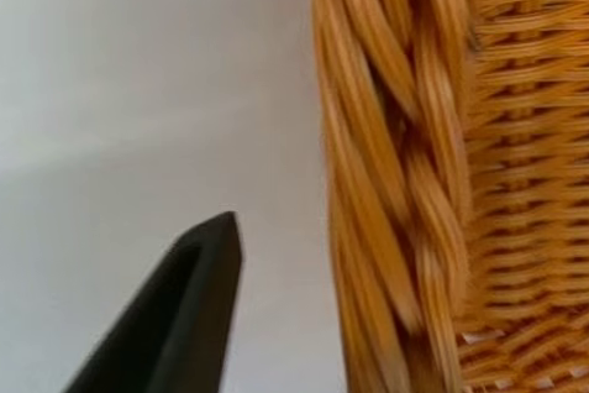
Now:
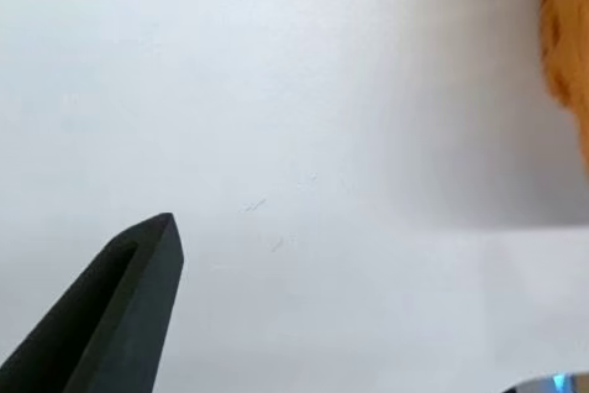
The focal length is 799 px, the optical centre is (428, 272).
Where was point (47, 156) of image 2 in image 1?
out of view
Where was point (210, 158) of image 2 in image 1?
out of view
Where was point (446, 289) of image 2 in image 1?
out of view
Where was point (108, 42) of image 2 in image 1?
out of view
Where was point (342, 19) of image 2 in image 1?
out of view
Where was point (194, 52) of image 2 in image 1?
out of view
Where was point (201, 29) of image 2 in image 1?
out of view
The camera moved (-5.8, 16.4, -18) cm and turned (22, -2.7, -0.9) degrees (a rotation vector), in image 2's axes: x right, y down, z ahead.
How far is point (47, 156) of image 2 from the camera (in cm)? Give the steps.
In image 1: out of view, so can't triangulate
Depth ≈ 29.7 cm
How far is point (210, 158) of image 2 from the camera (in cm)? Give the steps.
In image 1: out of view, so can't triangulate
Depth ≈ 31.8 cm
